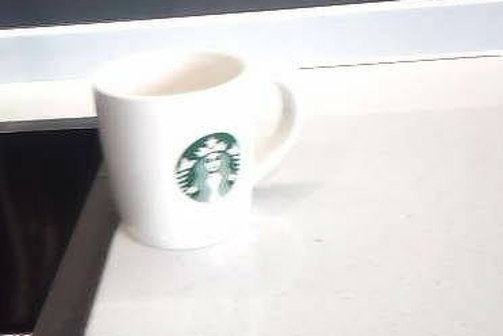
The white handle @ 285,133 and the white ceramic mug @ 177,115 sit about 9.5 cm from each other.
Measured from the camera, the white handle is 36.5 cm away.
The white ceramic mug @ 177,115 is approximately 11.5 cm in width.
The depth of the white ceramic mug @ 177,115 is 29.5 cm.
